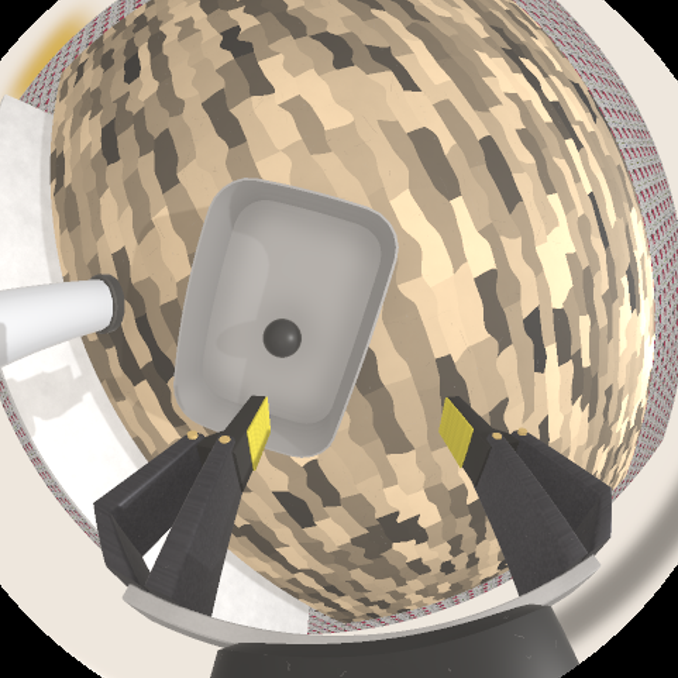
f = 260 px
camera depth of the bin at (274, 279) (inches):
11.3
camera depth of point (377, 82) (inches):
9.1
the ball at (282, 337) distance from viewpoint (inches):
10.3
